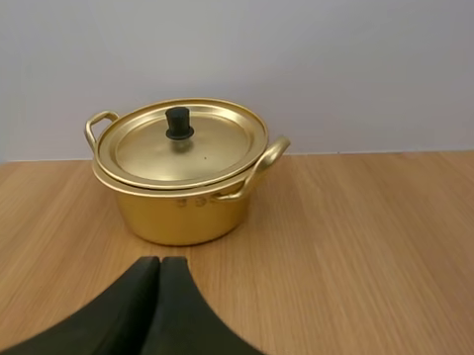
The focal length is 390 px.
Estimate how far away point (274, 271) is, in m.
0.318
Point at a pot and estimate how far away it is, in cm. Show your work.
Pixel: (182, 163)
Edges: (106, 184), (279, 156)
Size in pixels = √((279 - 106)² + (184 - 156)²) = 175 px
Actual size ≈ 14.2 cm
Distance from the camera = focal length · actual size / size in pixels = 390 · 14.2 / 175 = 31.6 cm
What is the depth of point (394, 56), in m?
0.426
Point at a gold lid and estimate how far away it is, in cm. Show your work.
Pixel: (184, 143)
Edges: (96, 154), (266, 133)
Size in pixels = √((266 - 96)² + (154 - 133)²) = 171 px
Actual size ≈ 15.9 cm
Distance from the camera = focal length · actual size / size in pixels = 390 · 15.9 / 171 = 36.3 cm
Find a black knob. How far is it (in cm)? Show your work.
Pixel: (178, 116)
Edges: (178, 107), (180, 139)
Size in pixels = √((180 - 178)² + (139 - 107)²) = 32 px
Actual size ≈ 3.1 cm
Distance from the camera = focal length · actual size / size in pixels = 390 · 3.1 / 32 = 37.8 cm
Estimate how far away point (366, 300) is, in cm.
28.5
